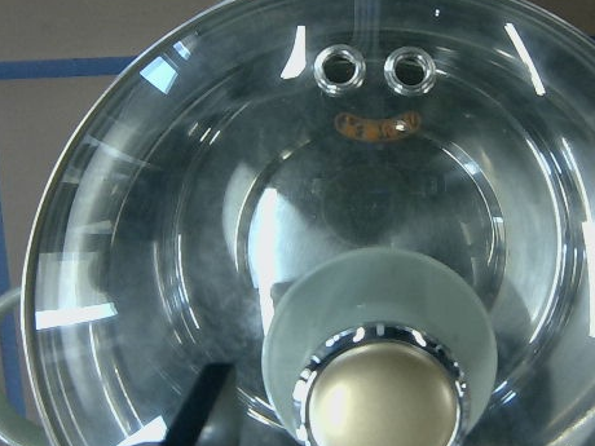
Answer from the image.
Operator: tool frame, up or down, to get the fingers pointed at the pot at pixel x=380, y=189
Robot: up
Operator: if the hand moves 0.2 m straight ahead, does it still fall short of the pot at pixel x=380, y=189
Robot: no
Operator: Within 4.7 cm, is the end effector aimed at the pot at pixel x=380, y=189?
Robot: yes
